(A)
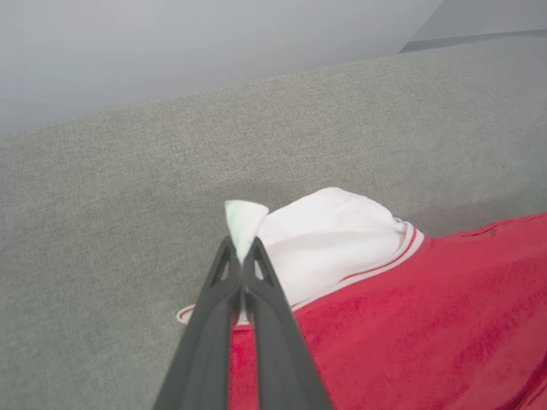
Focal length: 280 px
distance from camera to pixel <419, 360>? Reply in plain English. Estimated at 22.1 centimeters.
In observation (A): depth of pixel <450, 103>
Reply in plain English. Its depth is about 34.0 centimeters.
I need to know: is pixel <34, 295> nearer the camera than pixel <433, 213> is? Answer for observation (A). Yes
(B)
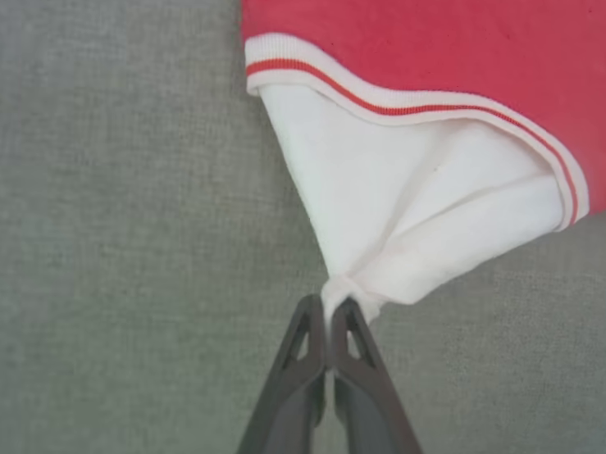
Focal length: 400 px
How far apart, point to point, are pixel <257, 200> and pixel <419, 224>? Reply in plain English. Best guess: 6.1 centimeters.
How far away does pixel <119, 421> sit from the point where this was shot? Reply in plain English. Around 14.3 centimeters.
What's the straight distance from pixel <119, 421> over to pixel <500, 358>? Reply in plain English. They're about 15.6 centimeters apart.
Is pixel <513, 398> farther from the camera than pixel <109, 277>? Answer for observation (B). Yes
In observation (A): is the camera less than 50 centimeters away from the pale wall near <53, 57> Yes
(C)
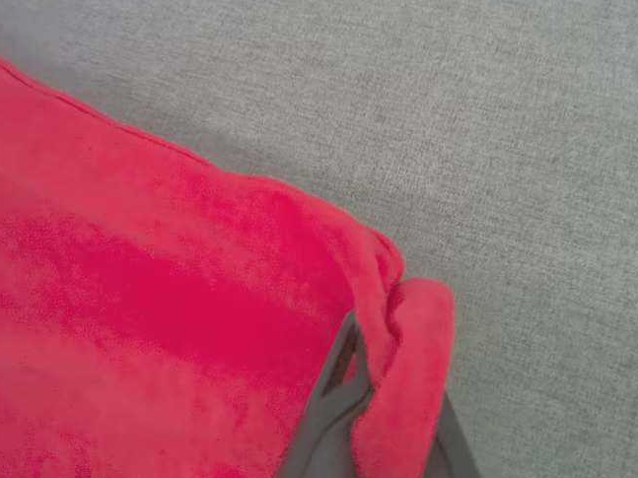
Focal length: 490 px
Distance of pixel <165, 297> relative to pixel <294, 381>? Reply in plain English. Best guess: 5.2 centimeters.
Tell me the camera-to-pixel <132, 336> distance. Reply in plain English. Roughly 16.8 centimeters from the viewpoint.
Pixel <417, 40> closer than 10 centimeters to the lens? No
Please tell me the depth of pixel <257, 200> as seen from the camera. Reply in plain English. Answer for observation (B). Close to 15.6 centimeters.
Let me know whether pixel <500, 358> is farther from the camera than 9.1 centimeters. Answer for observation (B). Yes
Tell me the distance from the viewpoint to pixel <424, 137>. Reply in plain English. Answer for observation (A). 30.7 centimeters from the camera.
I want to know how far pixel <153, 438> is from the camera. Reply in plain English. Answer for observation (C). Its depth is about 15.8 centimeters.
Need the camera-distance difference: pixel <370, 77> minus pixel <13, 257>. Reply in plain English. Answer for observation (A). Roughly 14.1 centimeters.
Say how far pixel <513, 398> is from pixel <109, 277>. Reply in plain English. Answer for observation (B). I get 17.9 centimeters.
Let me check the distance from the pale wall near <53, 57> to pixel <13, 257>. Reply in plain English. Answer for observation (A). Straight line: 24.2 centimeters.
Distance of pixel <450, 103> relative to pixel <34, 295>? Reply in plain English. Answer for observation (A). They're about 44.6 centimeters apart.
